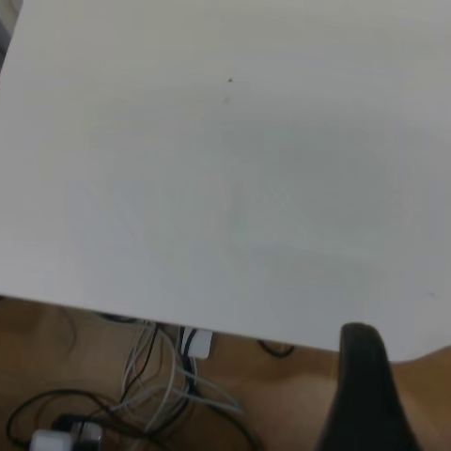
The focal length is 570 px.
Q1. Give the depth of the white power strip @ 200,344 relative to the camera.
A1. 119cm

